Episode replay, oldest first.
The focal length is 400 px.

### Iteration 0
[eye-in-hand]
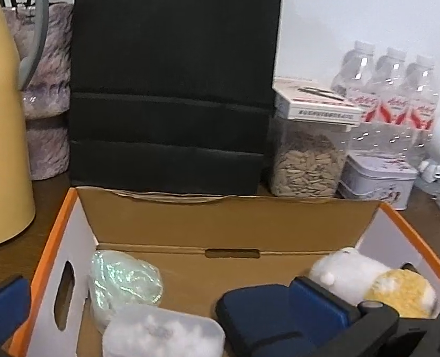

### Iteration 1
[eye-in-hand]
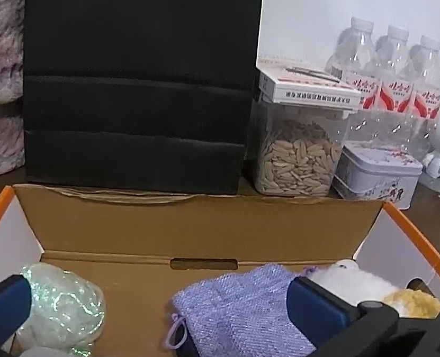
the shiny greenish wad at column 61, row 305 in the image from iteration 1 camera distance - 206 millimeters.

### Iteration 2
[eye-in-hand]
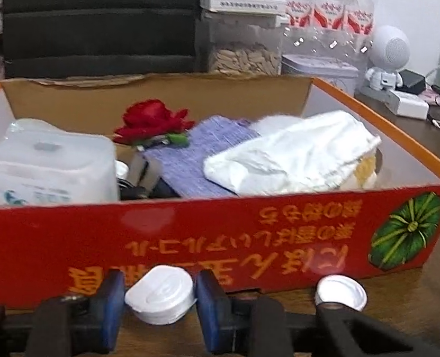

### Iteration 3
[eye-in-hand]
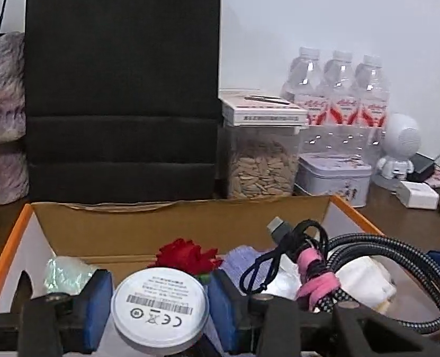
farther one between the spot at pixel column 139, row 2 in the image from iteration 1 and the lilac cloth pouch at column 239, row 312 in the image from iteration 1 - The spot at pixel column 139, row 2 in the image from iteration 1.
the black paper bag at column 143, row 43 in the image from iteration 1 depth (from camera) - 388 millimeters.
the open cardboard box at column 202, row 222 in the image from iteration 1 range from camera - 320 millimeters.
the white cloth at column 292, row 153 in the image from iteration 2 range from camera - 249 millimeters.
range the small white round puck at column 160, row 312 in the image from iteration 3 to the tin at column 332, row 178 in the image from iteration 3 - 458 millimeters.
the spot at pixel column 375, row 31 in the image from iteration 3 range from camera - 633 millimeters.
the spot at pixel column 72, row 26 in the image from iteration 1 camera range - 371 millimeters.
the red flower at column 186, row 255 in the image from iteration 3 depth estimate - 313 millimeters.
